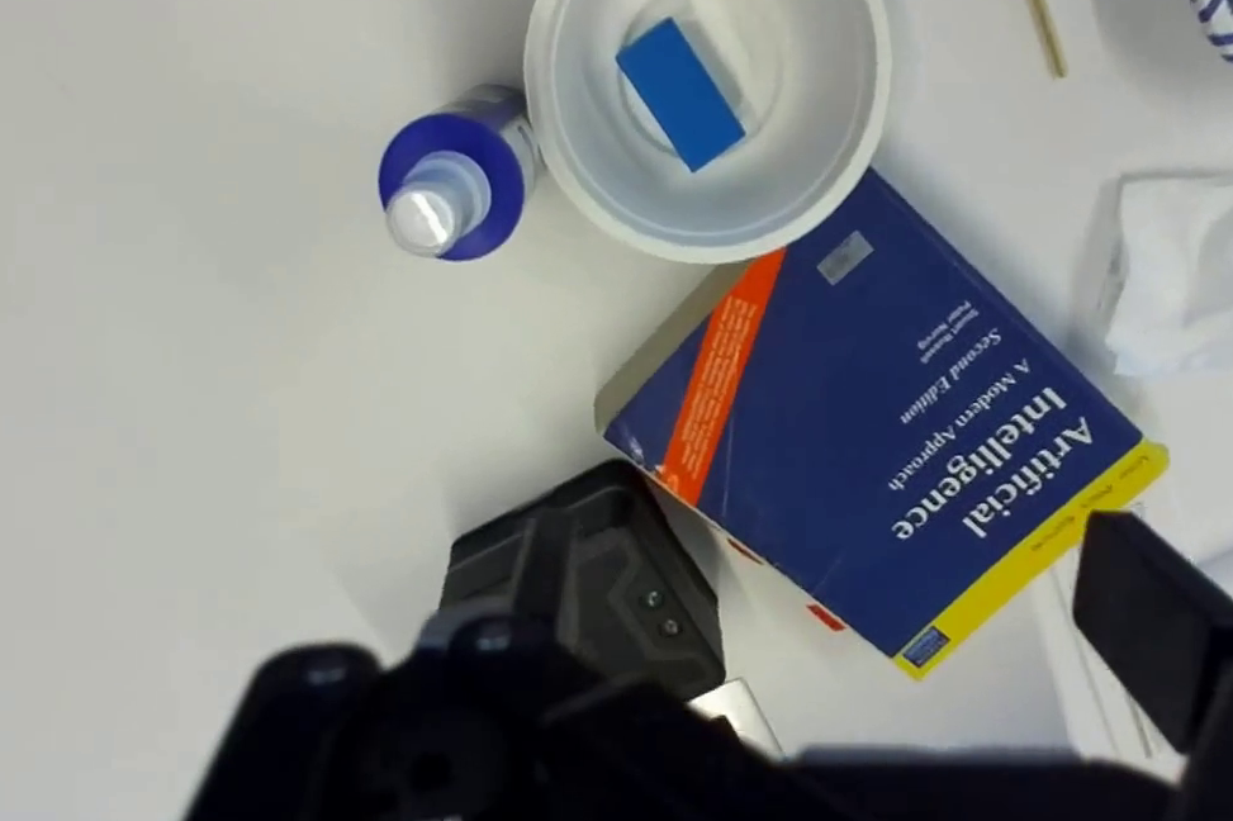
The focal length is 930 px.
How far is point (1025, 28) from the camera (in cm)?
45.1
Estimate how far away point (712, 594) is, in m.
0.577
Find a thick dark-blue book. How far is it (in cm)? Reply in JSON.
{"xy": [885, 399], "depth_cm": 48.2}
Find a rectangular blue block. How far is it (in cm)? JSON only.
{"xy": [682, 95], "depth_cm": 42.8}
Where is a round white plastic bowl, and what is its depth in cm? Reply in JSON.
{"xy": [810, 171], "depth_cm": 43.6}
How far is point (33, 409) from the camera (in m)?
0.517
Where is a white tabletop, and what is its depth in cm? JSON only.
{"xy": [148, 399], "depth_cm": 51.6}
